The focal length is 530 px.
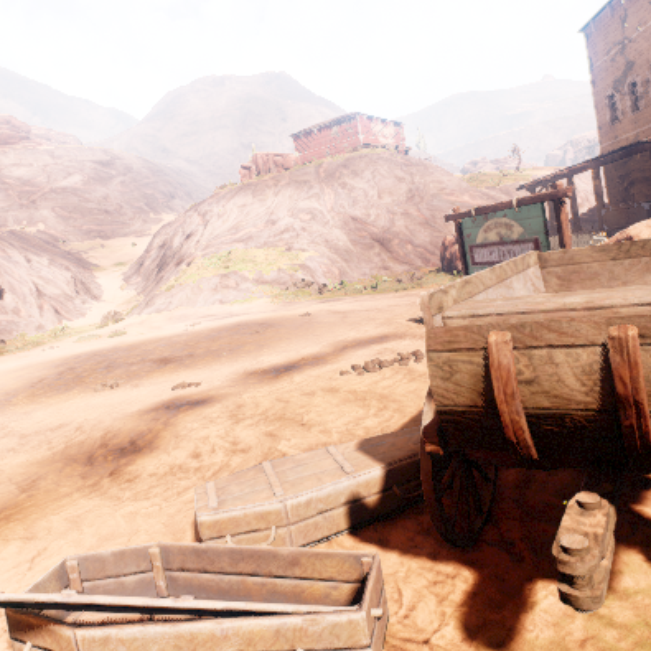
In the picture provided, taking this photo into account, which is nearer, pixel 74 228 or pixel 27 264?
pixel 27 264

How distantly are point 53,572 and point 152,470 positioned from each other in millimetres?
2347

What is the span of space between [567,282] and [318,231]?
2553 centimetres

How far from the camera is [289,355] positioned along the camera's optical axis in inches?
421

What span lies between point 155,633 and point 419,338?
799 centimetres

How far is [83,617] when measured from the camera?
134 inches

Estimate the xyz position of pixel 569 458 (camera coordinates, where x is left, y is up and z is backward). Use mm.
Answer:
(-1387, -744, -3082)

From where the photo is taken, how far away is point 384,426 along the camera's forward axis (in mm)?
5795

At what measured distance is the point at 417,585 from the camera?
3.15m

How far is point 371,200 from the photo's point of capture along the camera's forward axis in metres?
31.9

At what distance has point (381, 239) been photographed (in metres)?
29.6

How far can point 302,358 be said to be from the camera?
1014cm

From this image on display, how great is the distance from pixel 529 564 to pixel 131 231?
5920 cm

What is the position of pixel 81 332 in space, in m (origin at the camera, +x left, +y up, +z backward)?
(11.99, -0.23, -26.04)

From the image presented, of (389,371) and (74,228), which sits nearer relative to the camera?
(389,371)

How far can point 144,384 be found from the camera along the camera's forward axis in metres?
10.4

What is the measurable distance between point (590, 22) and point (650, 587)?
29970 millimetres

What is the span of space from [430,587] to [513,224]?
6.75m

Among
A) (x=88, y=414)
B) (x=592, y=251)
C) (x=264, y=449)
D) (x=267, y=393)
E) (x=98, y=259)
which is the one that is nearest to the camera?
(x=592, y=251)

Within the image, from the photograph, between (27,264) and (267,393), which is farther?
(27,264)

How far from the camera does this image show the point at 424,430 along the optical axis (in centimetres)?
266

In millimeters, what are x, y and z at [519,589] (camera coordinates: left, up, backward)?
(-1058, -1418, -3015)

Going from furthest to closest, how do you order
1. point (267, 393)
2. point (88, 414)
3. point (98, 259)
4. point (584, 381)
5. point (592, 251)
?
1. point (98, 259)
2. point (88, 414)
3. point (267, 393)
4. point (592, 251)
5. point (584, 381)
